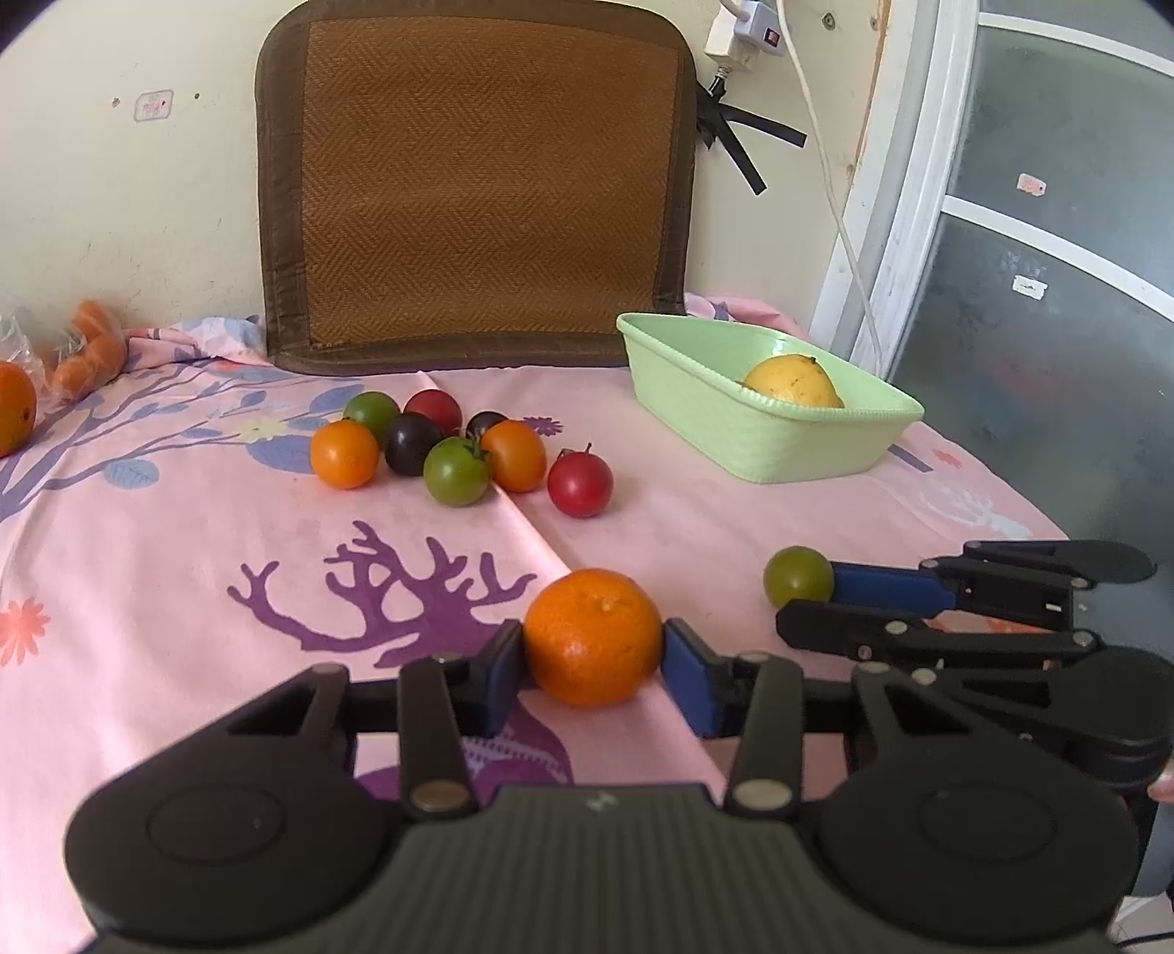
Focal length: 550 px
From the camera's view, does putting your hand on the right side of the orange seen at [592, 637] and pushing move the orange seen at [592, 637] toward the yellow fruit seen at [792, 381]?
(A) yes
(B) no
(B)
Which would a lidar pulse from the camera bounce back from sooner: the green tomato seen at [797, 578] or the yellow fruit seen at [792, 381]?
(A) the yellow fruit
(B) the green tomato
(B)
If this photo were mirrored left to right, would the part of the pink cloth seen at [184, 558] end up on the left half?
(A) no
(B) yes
(A)
